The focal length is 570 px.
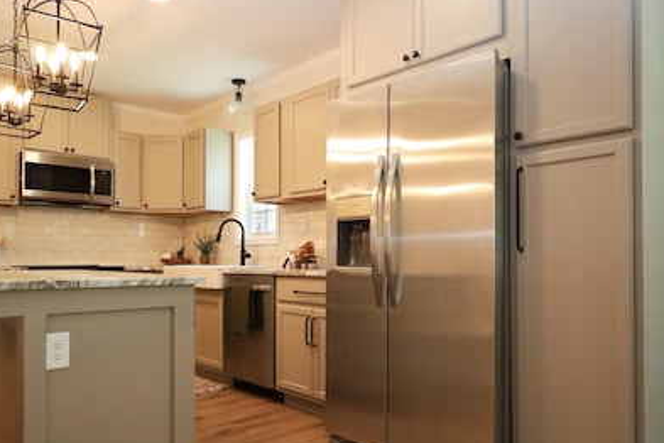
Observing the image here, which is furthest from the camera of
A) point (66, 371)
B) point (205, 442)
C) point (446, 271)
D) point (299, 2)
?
point (299, 2)

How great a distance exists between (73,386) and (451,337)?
147 centimetres

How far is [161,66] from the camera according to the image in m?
4.75

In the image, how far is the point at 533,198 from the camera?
2.27 m

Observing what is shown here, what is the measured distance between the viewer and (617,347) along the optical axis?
6.63 ft

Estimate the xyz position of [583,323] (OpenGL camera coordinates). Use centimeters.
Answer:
(93, -38, -211)

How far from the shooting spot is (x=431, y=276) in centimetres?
245

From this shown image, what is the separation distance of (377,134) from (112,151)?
3.64 meters

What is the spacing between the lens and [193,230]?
238 inches

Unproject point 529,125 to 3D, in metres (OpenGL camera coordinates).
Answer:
(0.78, 0.38, -2.29)

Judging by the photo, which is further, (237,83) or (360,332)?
(237,83)

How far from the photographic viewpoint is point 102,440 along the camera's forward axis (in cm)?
205

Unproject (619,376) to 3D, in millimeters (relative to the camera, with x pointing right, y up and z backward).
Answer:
(1005, -543, -2011)

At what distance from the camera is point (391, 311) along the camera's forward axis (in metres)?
2.59

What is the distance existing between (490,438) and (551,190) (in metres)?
1.00

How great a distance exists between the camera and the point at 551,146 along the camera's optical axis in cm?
224

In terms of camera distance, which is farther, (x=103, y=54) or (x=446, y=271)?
(x=103, y=54)

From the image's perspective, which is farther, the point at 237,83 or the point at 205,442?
the point at 237,83

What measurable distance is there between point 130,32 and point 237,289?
6.60 feet

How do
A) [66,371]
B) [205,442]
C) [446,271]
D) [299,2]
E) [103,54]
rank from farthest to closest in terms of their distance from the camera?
[103,54]
[299,2]
[205,442]
[446,271]
[66,371]

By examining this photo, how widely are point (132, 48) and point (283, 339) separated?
2.51 m

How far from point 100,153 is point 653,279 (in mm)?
4781

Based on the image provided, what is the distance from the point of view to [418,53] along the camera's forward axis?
2720 mm
